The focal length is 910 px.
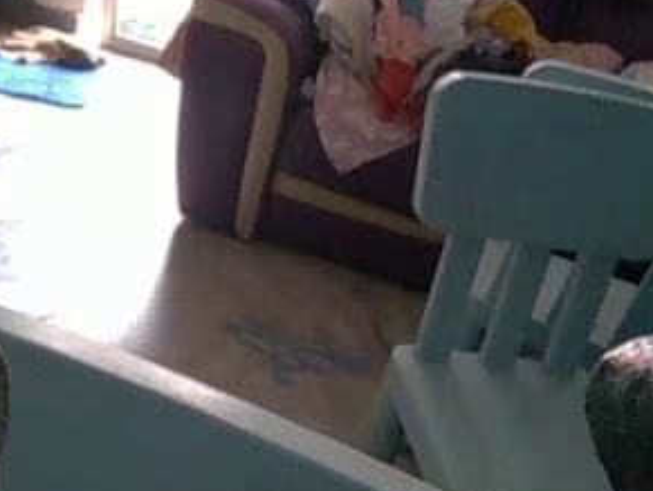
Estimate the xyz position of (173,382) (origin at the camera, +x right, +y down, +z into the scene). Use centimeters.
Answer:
(-6.4, 5.7, 37.4)

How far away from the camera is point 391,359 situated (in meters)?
1.147

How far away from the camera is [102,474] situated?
36.1cm

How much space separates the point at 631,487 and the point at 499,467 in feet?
3.001

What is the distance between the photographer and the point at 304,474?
1.142ft

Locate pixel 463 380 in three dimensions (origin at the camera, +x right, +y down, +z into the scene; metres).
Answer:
(0.162, 0.164, 1.123)

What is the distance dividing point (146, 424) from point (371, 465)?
91mm

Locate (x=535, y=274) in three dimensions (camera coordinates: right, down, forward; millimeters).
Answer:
(247, 37, 1135)

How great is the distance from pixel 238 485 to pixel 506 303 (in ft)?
2.727

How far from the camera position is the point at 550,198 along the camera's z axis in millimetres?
1078

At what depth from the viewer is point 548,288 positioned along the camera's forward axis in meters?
1.228

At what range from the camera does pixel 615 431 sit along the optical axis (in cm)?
10.3

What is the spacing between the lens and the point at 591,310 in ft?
3.847

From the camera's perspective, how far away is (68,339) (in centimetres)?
37.5

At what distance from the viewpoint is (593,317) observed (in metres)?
1.177
